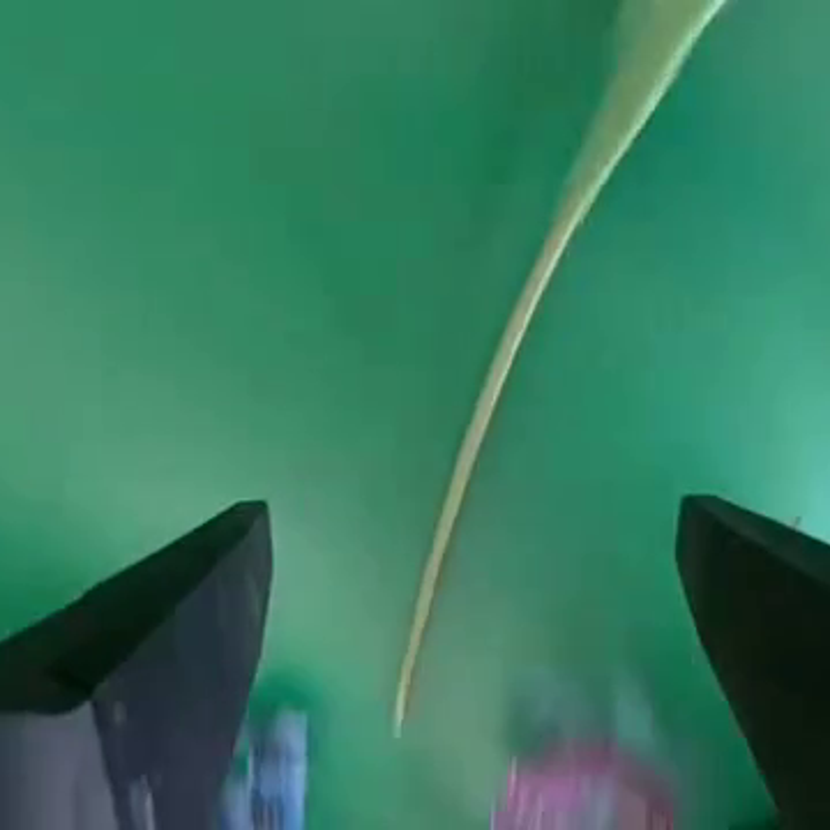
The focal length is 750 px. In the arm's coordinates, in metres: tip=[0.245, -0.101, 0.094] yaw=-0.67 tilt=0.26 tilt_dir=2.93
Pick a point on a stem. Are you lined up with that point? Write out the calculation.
Stem: pixel (501, 370)
Going straight down, the gripper lands at: (523, 312)
Gap right in the picture ≈ -0.005 m
Gap up in the picture ≈ -0.018 m
Picture right, in the arm's axes = (cos(yaw), sin(yaw)) = (cos(-0.67), sin(-0.67)) = (0.784, -0.621)
Picture up, in the arm's axes = (-sin(yaw), cos(yaw)) = (0.621, 0.784)
Move = gap right * picture right + gap up * picture up = -0.005 * (0.784, -0.621) + (-0.018) * (0.621, 0.784) = (-0.015, -0.011) m
Target = tip + move = (0.245, -0.101) + (-0.015, -0.011) = (0.230, -0.112) m
Distance to move = sqrt((-0.015)^2 + (-0.011)^2) = 0.019 m
Lined up (within 0.02 m)? 0.019 < 0.02, so yes
